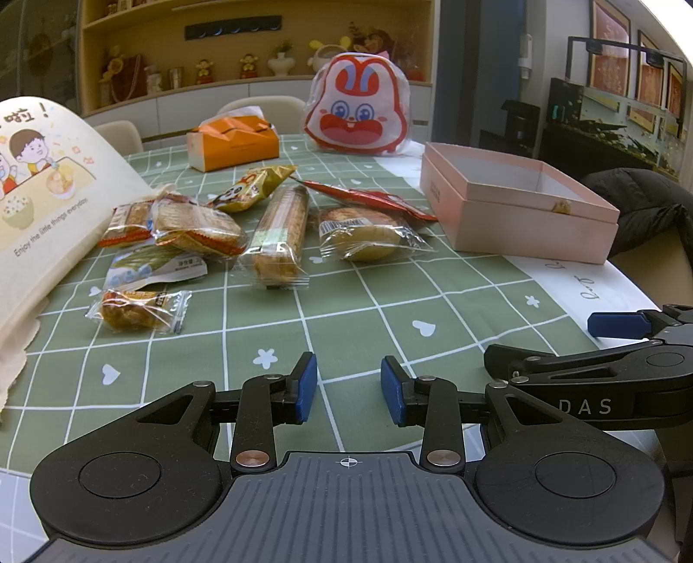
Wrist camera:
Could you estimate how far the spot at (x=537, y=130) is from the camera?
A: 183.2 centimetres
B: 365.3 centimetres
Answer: A
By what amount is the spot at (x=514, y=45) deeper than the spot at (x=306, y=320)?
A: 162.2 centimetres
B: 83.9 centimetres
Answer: A
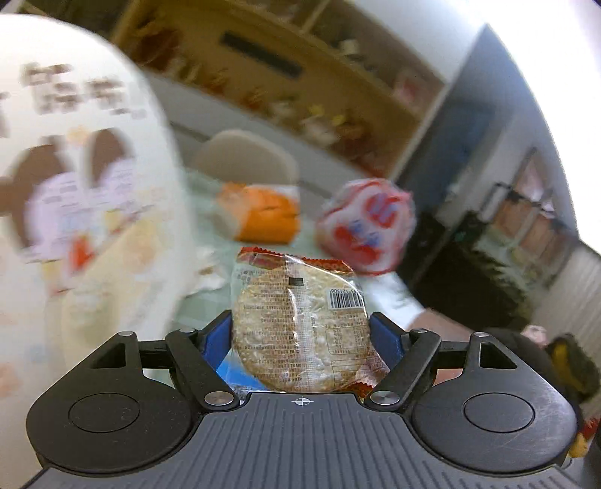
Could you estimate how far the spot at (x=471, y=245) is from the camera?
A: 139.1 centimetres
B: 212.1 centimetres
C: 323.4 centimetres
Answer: B
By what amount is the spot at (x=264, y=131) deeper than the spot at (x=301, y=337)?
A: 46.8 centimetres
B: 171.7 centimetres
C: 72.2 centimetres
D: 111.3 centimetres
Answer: D
